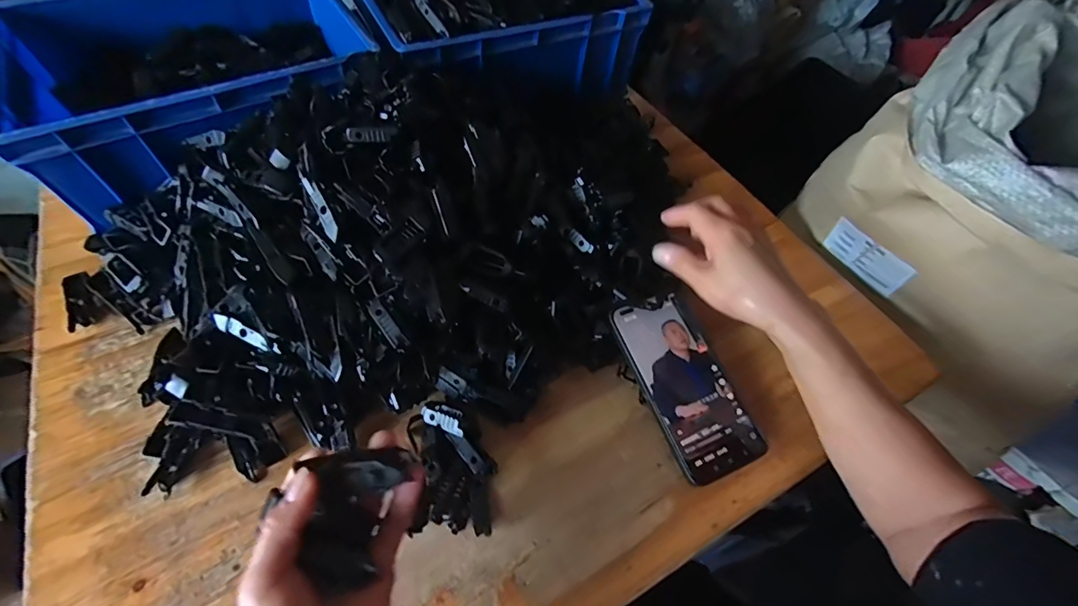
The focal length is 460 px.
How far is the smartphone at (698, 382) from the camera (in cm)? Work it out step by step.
Edges: (631, 306), (720, 478)
True size across the view: about 17.0 cm
Size in the image = sqrt((720 - 631)^2 + (478 - 306)^2) = 194 px
Distance from the camera = focal length * true size / size in the image = 460 * 17.0 / 194 = 40.3 cm
